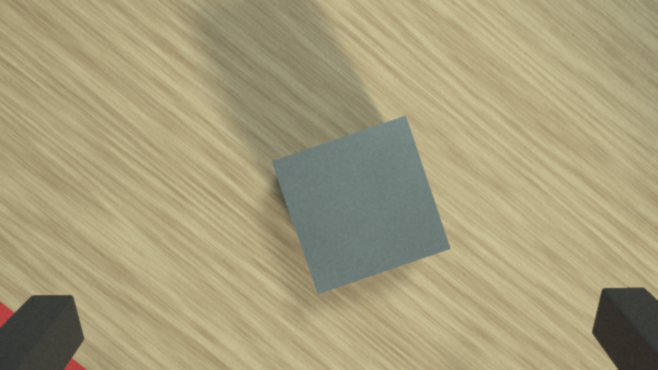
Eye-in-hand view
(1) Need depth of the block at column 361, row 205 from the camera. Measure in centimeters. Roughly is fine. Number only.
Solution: 14
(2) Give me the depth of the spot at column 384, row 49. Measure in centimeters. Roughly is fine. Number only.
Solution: 18
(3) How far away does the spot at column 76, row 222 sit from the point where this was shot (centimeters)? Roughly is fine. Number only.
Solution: 18
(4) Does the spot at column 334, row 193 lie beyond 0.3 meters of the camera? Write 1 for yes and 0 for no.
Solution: 0
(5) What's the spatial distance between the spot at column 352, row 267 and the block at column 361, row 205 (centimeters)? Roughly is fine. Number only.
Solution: 2
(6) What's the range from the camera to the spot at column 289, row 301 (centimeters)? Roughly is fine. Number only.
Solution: 18
